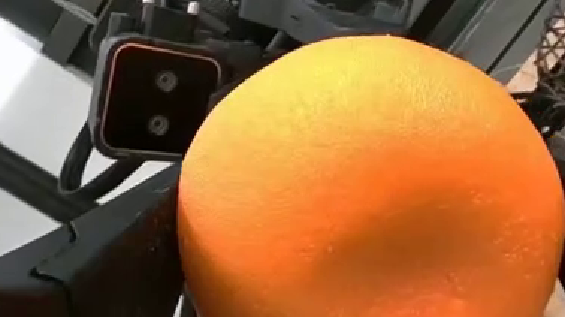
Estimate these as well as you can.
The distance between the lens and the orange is 3.2 inches.
